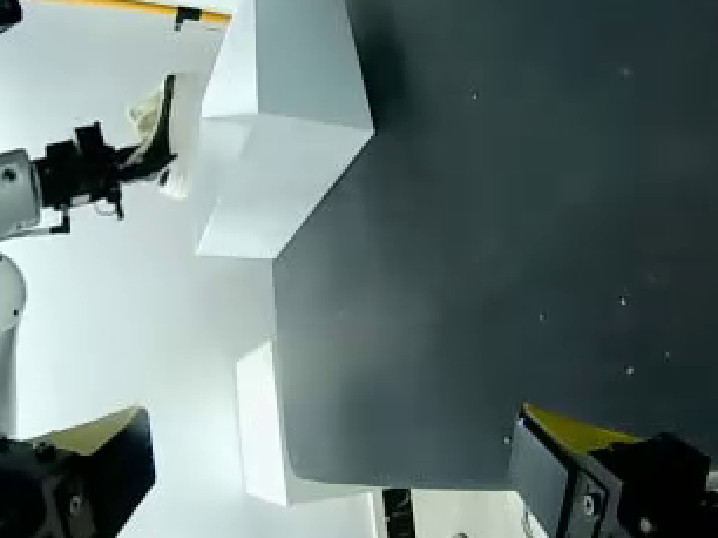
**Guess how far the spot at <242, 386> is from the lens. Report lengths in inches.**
The spot at <242, 386> sits about 60.5 in away.

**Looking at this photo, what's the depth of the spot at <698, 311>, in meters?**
0.224 m.

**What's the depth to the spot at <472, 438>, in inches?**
Its depth is about 15.3 in.

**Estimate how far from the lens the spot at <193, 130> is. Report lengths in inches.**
It's 24.6 in away.

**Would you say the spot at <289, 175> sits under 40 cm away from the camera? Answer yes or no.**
no

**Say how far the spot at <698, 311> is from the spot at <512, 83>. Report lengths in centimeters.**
Around 22.7 cm, point to point.

